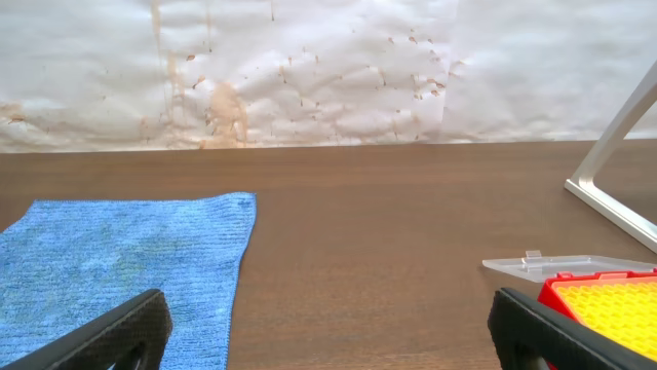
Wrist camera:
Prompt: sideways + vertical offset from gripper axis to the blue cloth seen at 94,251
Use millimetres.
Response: Move the gripper 263 millimeters to the left and 151 millimeters down.

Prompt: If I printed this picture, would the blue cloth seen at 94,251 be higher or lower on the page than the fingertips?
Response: In the picture, the blue cloth seen at 94,251 appears higher than the fingertips.

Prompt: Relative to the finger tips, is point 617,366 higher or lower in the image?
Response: Point 617,366 is lower in the image.

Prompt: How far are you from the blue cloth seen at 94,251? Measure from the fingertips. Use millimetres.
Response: Estimated at 366 millimeters.

